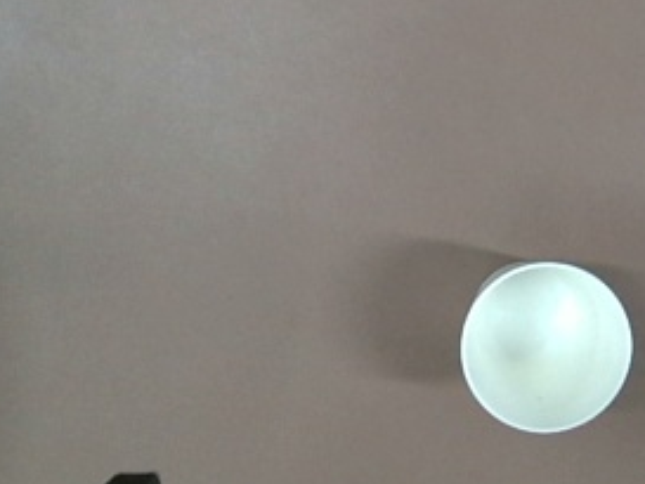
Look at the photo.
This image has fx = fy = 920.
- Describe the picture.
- A round white container, seen from above, sits on a plain brownish surface and casts a shadow, with a small dark shape at the bottom edge.
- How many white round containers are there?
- Just one.
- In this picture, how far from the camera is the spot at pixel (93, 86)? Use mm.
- 497 mm
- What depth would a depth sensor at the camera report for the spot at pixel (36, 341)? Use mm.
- 515 mm
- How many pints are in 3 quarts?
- There are 6 pints in 3 quarts.
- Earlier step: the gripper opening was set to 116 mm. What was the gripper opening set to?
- The gripper opening was set to 116 mm.
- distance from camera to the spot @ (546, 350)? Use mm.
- 477 mm
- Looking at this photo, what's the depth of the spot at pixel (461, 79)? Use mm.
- 476 mm
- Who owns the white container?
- Can't tell from a photo.
